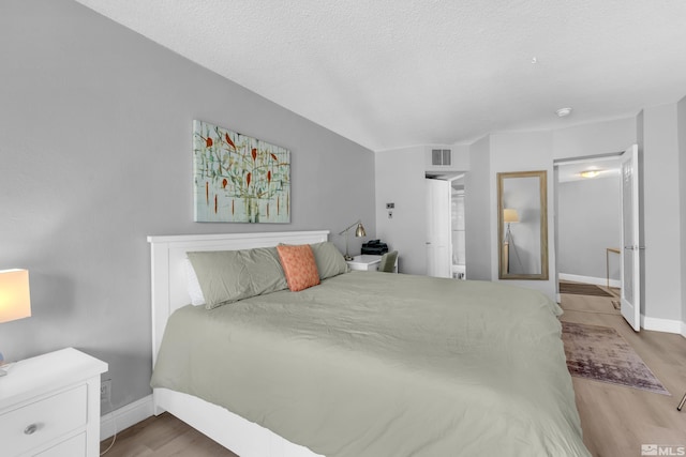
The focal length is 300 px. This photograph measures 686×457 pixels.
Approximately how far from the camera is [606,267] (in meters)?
6.06

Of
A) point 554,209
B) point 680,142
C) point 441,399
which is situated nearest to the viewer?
point 441,399

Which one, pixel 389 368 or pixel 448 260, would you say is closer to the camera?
pixel 389 368

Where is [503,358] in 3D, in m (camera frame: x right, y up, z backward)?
(0.62, -0.50, -1.17)

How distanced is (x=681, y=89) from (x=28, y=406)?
5.32 metres

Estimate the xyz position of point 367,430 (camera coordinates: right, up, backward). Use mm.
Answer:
(88, -740, -1113)

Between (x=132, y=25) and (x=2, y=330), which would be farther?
(x=132, y=25)

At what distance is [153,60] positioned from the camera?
2.09 metres

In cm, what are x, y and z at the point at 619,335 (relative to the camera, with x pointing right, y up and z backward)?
(296, -115, -327)

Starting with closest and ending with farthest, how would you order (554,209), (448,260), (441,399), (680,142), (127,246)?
(441,399)
(127,246)
(680,142)
(554,209)
(448,260)

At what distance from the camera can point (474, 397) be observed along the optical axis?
967 mm

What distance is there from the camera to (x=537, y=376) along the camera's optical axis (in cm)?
105

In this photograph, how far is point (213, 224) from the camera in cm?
246

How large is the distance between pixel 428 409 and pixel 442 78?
2602 mm

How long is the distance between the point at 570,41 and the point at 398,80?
4.08 ft

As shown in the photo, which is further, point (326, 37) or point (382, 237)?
point (382, 237)

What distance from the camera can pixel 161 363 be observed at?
1877 millimetres

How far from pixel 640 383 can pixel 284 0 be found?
3610 mm

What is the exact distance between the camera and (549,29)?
202 cm

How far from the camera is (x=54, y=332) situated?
5.30ft

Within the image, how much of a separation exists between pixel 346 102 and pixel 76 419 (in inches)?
120

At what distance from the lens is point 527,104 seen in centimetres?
329

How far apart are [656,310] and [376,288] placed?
346 cm
